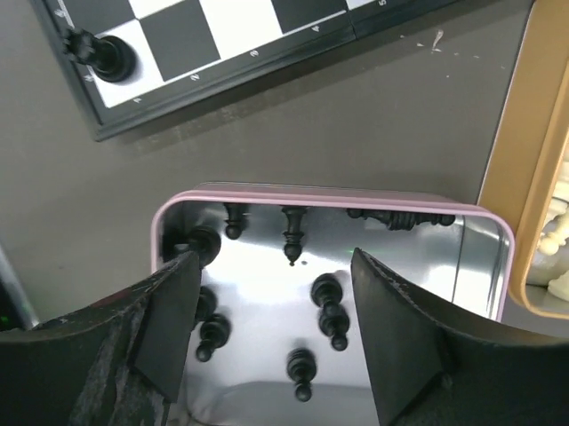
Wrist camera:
1. Leave the leftmost of the two items and take the other. Which one gets taken, the black pawn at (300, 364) or the black chessman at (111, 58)?
The black pawn
2. Turn the image upside down: which of the black chessman or the black pawn would now appear higher?
The black pawn
3. Suppose the picture is reflected across a vertical line. Would the black chessman then sit to the right or left of the black pawn?
Right
